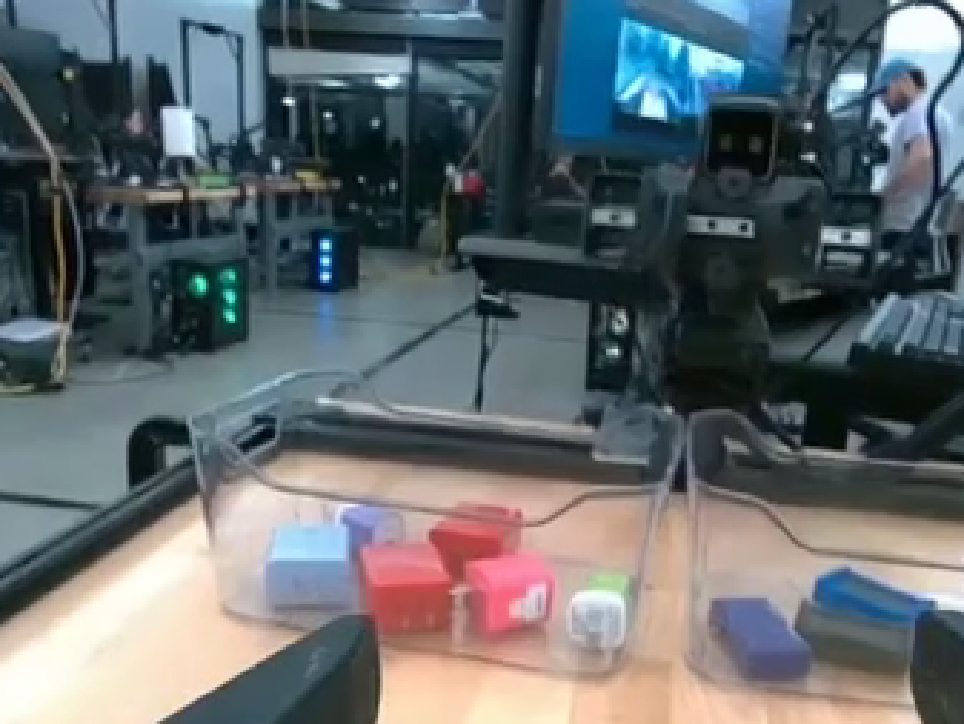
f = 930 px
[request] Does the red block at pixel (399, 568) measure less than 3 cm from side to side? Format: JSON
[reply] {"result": false}
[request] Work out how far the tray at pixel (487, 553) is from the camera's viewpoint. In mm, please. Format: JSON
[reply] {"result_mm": 514}
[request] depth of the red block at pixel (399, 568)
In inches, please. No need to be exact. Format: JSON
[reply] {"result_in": 19}
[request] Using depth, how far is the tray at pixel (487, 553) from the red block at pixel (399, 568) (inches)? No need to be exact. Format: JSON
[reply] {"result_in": 2}
